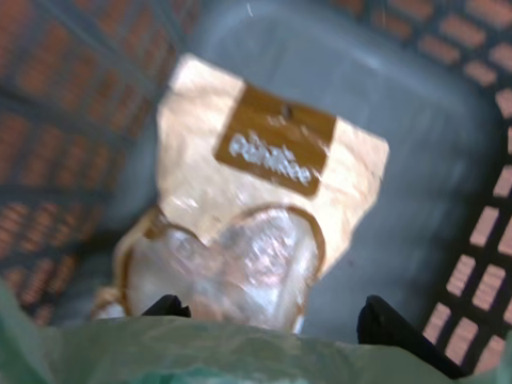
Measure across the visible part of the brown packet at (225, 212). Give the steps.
Real size ≈ 13.1 cm
Endpoints: (157, 183), (337, 260)
Apparent size = √((337 − 157)² + (260 − 183)²) = 196 px
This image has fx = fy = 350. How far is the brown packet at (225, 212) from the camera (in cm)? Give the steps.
Distance = focal length × real size / apparent size = 350 × 13.1 / 196 = 23.4 cm
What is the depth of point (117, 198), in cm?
22.9
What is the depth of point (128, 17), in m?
0.157
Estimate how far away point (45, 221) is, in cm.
17.4
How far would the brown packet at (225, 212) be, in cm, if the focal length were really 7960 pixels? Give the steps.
Distance = focal length × real size / apparent size = 7960 × 13.1 / 196 = 532.0 cm
